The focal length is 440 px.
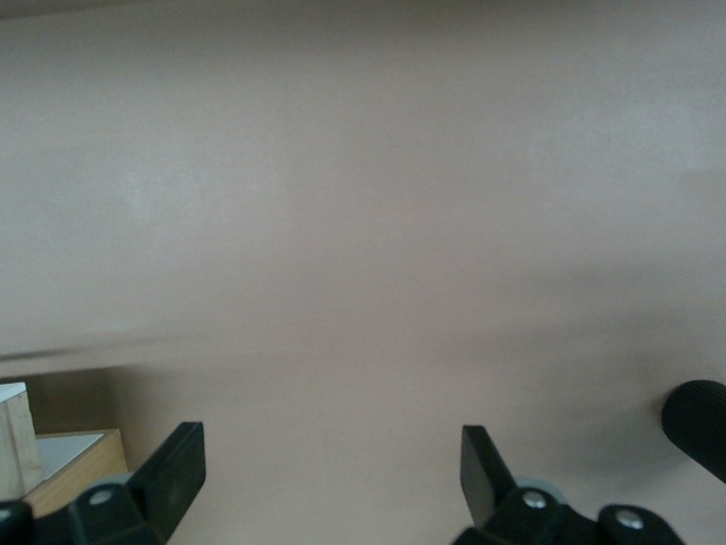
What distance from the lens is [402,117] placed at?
51.4 centimetres

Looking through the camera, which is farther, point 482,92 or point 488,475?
point 482,92

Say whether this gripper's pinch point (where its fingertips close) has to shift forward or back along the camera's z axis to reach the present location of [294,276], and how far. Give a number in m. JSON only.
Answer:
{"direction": "forward", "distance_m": 0.380}

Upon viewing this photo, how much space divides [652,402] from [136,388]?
666mm

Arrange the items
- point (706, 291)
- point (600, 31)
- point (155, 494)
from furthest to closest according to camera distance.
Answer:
1. point (706, 291)
2. point (600, 31)
3. point (155, 494)

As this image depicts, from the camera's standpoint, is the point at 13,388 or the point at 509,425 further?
the point at 509,425

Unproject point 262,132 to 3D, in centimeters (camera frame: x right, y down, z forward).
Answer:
(-12.3, -16.9, 52.1)

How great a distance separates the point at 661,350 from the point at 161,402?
2.111 ft

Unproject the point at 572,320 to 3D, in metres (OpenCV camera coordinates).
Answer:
(0.256, 0.058, 0.542)

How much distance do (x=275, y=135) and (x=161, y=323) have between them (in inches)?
10.87

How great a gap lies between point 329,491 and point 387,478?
0.080m

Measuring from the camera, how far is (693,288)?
1.746ft

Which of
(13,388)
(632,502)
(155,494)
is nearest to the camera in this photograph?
(155,494)

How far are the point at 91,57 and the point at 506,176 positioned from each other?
1.680ft

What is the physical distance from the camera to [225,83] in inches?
20.26

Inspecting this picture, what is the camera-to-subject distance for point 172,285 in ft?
1.806

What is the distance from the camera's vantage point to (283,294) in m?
0.548

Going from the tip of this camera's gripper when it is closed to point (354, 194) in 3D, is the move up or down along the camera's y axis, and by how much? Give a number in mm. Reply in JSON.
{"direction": "up", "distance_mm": 155}

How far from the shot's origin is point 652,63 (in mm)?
497

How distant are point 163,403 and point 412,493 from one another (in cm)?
34.9

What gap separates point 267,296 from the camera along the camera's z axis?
549 mm

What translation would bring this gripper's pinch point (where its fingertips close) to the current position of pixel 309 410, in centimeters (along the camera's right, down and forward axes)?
(-6.3, 11.7, 40.5)

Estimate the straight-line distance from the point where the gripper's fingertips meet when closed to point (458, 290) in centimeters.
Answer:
39.9

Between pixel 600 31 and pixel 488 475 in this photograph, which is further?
pixel 600 31

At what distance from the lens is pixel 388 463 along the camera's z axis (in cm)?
57.6

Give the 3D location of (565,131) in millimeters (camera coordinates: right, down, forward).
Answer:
(234, -167, 511)

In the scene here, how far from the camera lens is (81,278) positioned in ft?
1.814
